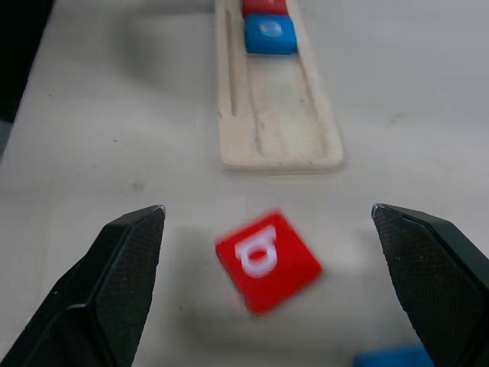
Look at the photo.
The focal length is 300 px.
the depth move for the blue block located at <269, 34> to reach the red block located at <265, 258>, relative to the camera, is closer
The blue block located at <269, 34> is the target; the vertical direction the red block located at <265, 258> needs to travel in the image is up.
The displacement taking the red block located at <265, 258> to the pale wooden tray located at <277, 126>, expressed in the camera's left/right, up/down and forward/back, is 0.010 m right, 0.059 m up and 0.041 m forward.
